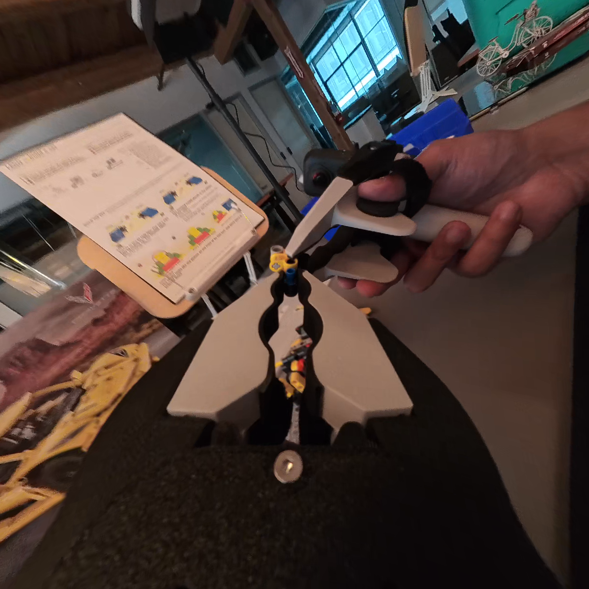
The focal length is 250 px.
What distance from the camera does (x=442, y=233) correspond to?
0.545ft

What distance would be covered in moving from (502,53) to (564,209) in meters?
1.089

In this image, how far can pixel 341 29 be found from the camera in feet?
16.351

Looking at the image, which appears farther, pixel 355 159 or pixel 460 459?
pixel 355 159

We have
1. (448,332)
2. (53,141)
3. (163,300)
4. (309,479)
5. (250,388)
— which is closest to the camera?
(309,479)

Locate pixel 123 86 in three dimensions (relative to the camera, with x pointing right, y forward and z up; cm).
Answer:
(-233.8, 337.2, 283.6)

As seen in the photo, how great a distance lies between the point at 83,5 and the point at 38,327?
3631 millimetres

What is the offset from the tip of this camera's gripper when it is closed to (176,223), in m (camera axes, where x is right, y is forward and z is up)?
(-0.251, 0.372, 0.137)

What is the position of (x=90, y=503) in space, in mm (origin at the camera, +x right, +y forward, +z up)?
(-39, 48, -40)

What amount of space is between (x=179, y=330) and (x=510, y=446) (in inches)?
91.52

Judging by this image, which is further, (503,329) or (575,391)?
(503,329)

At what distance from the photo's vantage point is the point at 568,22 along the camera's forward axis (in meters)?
0.640

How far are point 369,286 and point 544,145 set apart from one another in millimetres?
140

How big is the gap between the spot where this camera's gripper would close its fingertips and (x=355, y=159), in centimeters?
8.4

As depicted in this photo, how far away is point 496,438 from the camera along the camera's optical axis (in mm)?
149

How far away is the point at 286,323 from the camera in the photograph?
428 millimetres

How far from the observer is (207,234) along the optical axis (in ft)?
1.759

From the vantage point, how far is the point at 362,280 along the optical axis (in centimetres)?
16.9

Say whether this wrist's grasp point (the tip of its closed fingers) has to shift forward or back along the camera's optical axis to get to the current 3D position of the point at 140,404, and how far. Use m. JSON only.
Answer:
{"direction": "back", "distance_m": 0.088}

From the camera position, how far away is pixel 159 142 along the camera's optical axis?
591 millimetres

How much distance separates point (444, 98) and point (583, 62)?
720 mm

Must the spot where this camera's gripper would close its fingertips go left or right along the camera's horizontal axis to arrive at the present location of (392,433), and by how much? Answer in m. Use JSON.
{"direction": "right", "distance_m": 0.024}

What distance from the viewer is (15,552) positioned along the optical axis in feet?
0.953

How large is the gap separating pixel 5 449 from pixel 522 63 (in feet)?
4.347

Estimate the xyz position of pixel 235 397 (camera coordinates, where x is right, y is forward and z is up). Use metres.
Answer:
(-0.016, 0.066, -0.028)

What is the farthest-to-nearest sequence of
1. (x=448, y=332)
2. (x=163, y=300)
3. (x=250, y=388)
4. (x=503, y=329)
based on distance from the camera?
(x=163, y=300) → (x=448, y=332) → (x=503, y=329) → (x=250, y=388)
